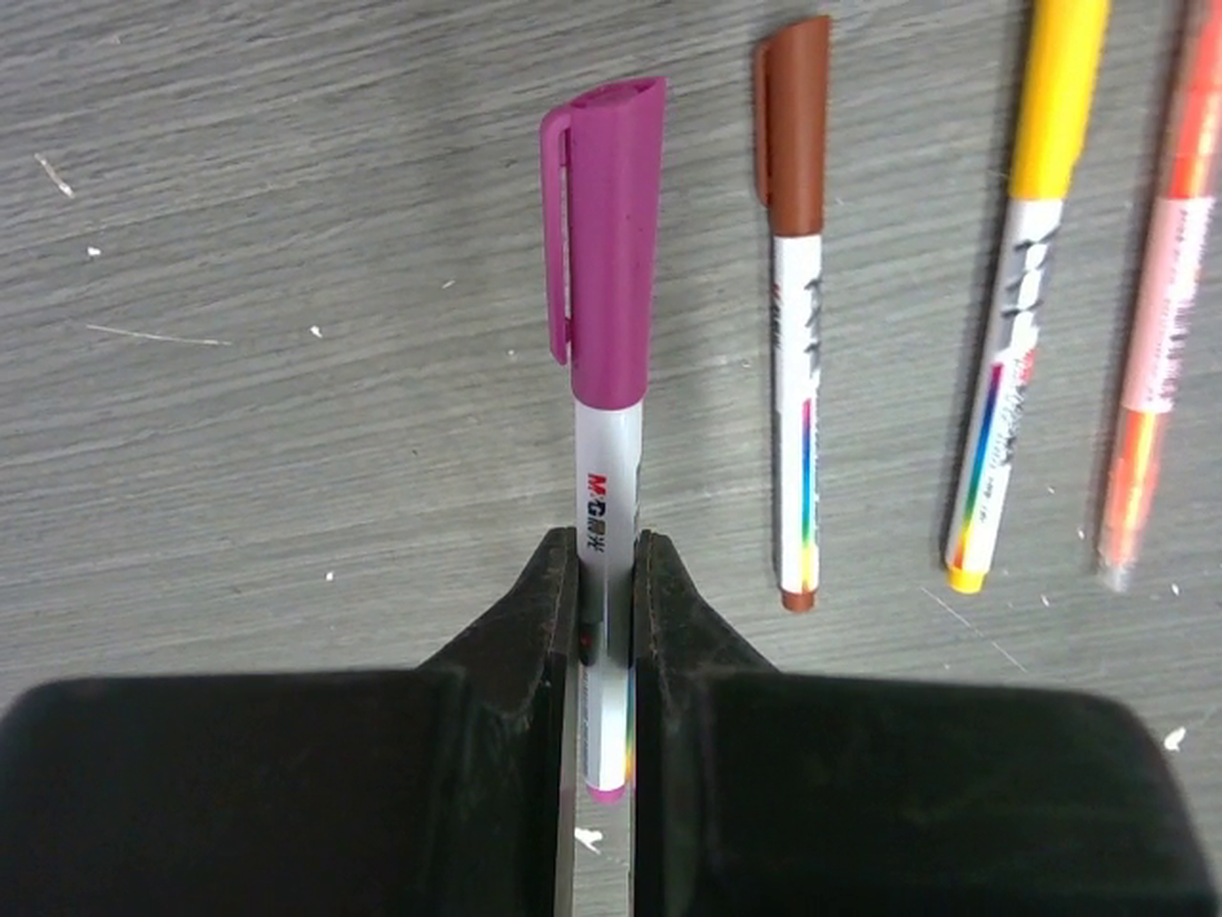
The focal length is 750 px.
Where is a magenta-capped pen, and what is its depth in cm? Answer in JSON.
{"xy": [600, 142], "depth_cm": 8.3}
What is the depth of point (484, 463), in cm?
19.9
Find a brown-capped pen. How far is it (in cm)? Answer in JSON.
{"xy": [791, 62], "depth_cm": 14.7}
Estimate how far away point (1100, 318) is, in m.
0.175
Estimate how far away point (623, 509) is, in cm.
11.5
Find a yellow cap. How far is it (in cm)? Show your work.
Position in the image: (1072, 27)
Opposite edges: (1023, 93), (1089, 103)
Apparent size = sqrt((1089 - 1023)^2 + (103 - 93)^2) = 67 px
Actual size: about 1.3 cm
Distance = focal length * actual size / apparent size = 750 * 1.3 / 67 = 14.6 cm
